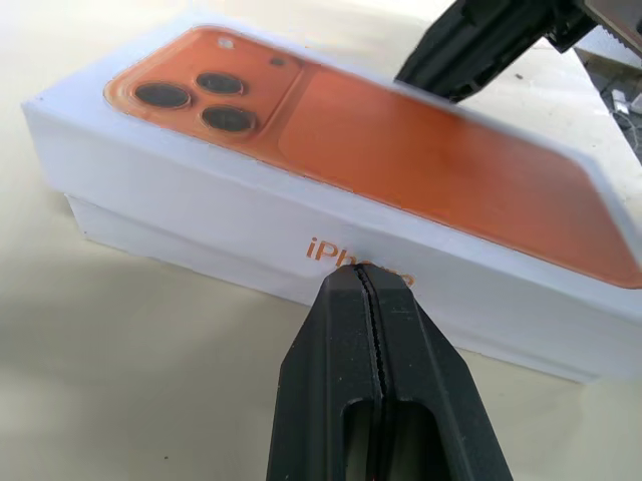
Operator: What's the distance to the lid located at (201, 200) from the camera position?
Robot: about 9.6 cm
Operator: What margin of depth does the surface at (171, 36) have over the surface at (153, 203)?
Robot: about 3.1 cm
Operator: Distance of the surface at (504, 334) from the lens?
Robot: about 11.1 cm
Operator: Which is at a greater distance from the camera, the surface at (440, 91) or the white box located at (109, 225)?
Robot: the surface at (440, 91)
Operator: I want to know how far the lid located at (201, 200) is from the white box located at (109, 225).
Robot: about 3.9 cm
